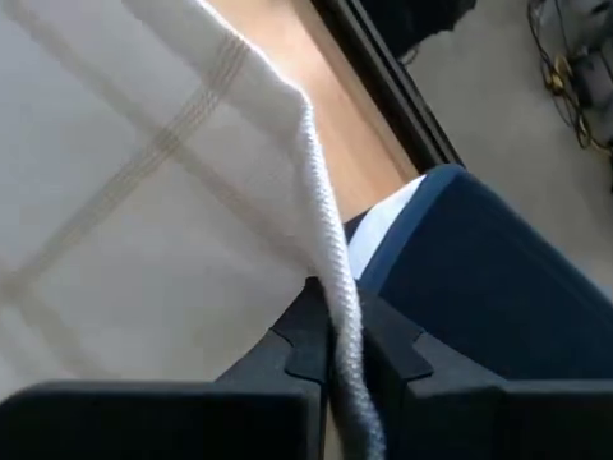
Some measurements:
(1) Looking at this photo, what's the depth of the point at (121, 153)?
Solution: 19.9 cm
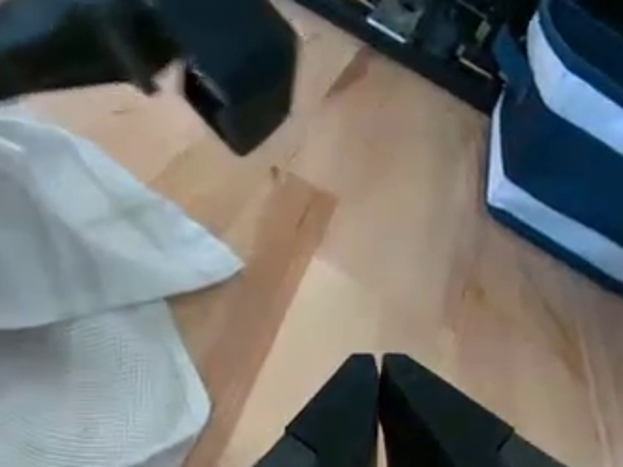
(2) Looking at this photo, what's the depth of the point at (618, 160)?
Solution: 46.8 cm
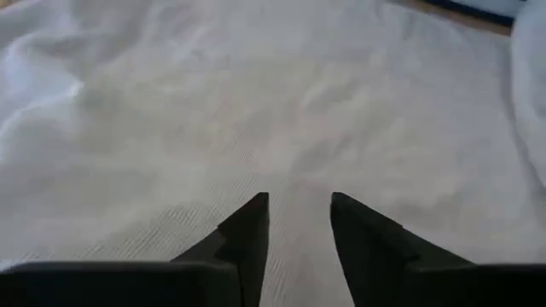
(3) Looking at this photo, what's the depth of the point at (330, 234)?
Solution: 20.2 cm
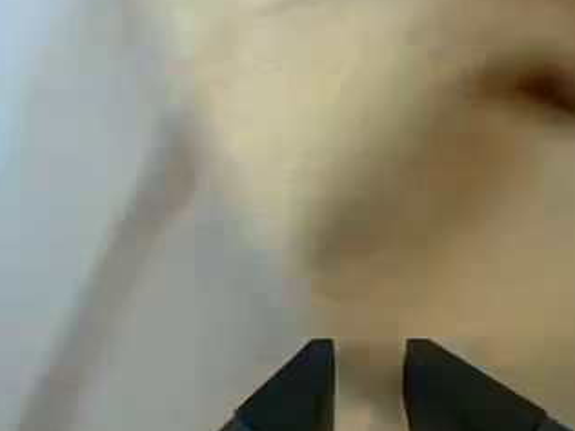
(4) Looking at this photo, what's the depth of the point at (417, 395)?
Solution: 8.9 cm
